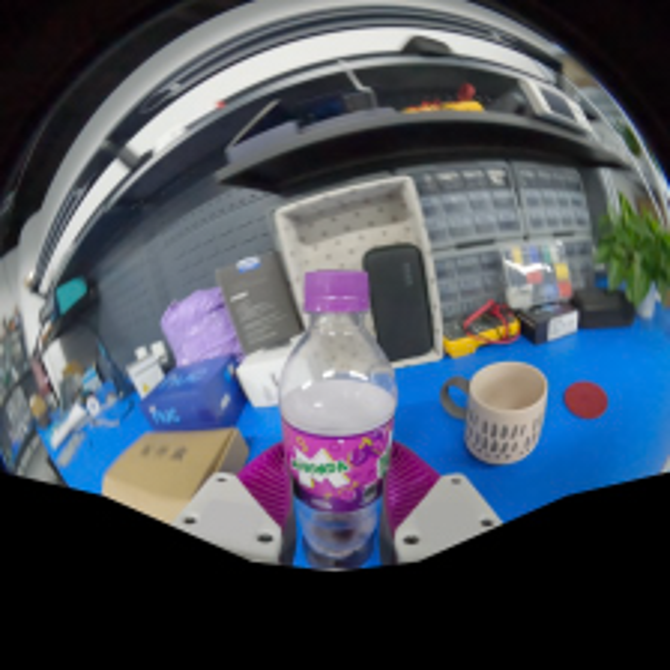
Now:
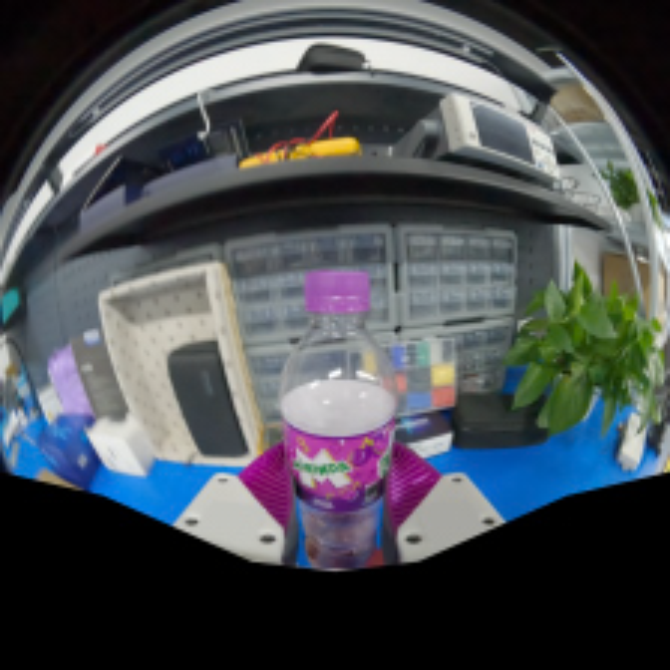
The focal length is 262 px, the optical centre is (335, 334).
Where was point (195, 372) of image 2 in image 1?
[396, 265]
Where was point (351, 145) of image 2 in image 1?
[475, 105]
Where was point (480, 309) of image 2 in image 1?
[570, 225]
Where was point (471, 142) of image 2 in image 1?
[545, 109]
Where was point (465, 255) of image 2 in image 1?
[553, 185]
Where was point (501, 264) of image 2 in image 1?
[575, 193]
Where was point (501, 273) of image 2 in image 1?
[576, 200]
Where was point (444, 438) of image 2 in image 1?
[573, 316]
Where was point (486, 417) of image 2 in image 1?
[595, 299]
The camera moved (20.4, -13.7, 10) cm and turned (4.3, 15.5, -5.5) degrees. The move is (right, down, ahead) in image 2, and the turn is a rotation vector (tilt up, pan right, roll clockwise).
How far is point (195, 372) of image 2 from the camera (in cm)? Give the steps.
Same point in image 1: (396, 265)
Lens distortion: too large to triangulate
Estimated depth ≈ 35.0 cm
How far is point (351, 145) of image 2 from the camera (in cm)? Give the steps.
Same point in image 1: (475, 105)
Lens distortion: too large to triangulate
Estimated depth ≈ 28.0 cm
